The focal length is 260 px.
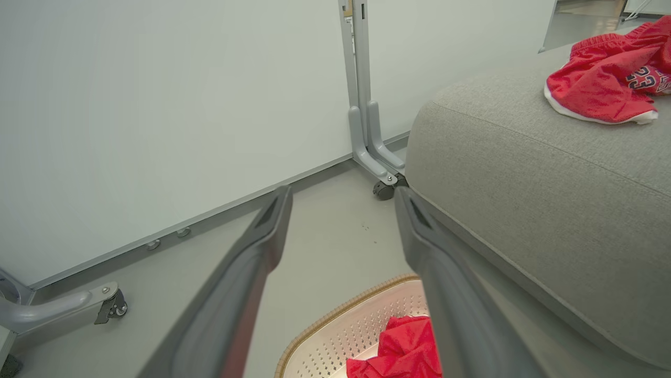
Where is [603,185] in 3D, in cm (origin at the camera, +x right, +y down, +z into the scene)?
(33.3, 0.5, 30.6)

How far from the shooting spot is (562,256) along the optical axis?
36.0 cm

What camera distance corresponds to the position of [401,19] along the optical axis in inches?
28.28

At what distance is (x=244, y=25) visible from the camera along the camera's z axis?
0.550 meters

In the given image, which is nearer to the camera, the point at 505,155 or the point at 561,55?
the point at 505,155

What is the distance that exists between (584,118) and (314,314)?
0.572 meters

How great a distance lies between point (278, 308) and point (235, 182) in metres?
0.355

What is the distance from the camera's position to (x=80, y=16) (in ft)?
1.368

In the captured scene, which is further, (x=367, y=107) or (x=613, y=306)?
(x=367, y=107)

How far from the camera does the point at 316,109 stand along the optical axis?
73.3cm

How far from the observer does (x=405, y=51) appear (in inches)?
30.47

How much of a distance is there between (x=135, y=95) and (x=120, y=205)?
0.882 ft

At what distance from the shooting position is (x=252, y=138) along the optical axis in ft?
2.239

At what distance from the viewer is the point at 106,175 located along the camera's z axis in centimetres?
55.5

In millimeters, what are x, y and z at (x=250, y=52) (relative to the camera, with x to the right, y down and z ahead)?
(-195, -293, 583)

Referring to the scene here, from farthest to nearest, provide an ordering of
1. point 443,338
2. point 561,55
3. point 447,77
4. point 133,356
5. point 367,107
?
point 447,77 → point 367,107 → point 561,55 → point 133,356 → point 443,338

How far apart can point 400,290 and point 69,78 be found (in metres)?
0.707

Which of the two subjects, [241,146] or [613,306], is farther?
[241,146]

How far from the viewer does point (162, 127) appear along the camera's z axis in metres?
0.565

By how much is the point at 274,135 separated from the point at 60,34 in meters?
0.450

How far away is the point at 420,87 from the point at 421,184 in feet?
1.437

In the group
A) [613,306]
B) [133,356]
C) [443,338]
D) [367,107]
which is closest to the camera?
[443,338]

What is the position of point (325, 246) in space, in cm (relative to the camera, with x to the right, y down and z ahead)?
(-2.6, 16.9, 66.9)
